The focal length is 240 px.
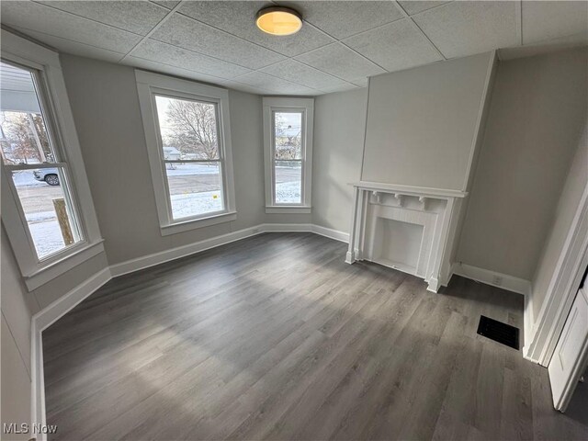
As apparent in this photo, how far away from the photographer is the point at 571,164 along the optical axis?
2225mm

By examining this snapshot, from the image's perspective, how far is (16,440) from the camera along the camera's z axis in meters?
1.06

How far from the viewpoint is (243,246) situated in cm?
400

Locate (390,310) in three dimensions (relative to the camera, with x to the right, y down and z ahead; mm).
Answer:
(985, 910, 2414)

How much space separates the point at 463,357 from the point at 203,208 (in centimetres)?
363

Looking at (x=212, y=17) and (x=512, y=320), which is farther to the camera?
(x=512, y=320)

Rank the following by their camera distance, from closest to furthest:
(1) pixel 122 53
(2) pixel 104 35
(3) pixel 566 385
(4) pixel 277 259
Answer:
(3) pixel 566 385 < (2) pixel 104 35 < (1) pixel 122 53 < (4) pixel 277 259

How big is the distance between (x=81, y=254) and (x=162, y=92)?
6.98 ft

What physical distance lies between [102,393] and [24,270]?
4.14 feet

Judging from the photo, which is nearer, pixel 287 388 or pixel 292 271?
pixel 287 388

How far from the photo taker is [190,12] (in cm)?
165

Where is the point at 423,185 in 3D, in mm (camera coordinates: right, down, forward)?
(1484, -407, 2730)

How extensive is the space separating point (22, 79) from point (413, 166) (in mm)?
3832

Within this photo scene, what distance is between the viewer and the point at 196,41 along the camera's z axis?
207 cm

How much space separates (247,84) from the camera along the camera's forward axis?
3.44 m

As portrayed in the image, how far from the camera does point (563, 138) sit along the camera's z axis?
7.43 feet

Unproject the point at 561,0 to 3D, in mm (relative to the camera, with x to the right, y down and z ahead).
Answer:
(1599, -1314, 1418)

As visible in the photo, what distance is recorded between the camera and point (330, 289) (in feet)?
9.03

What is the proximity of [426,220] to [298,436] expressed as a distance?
249 cm

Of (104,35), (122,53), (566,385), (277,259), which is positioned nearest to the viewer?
(566,385)

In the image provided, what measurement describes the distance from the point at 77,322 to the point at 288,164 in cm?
354

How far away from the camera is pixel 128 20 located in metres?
1.75
